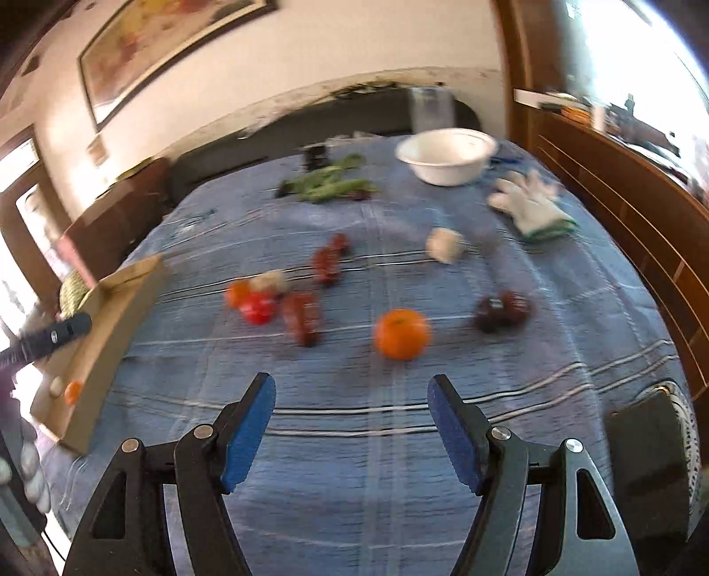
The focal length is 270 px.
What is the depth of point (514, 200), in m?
0.258
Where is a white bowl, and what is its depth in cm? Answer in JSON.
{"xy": [446, 157], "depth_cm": 38.2}
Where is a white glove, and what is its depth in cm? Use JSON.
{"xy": [527, 199], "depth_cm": 25.3}
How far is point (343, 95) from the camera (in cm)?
108.7
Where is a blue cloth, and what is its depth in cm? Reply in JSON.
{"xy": [353, 487], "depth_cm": 13.0}
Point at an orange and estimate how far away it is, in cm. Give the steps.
Pixel: (402, 332)
Edge pixels: (374, 334), (430, 334)
Apparent span = 430 − 374 = 56 px
True span ≈ 3.8 cm
Distance from the camera = focal length × true span / apparent span = 270 × 3.8 / 56 = 18.3 cm
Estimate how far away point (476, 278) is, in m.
0.221
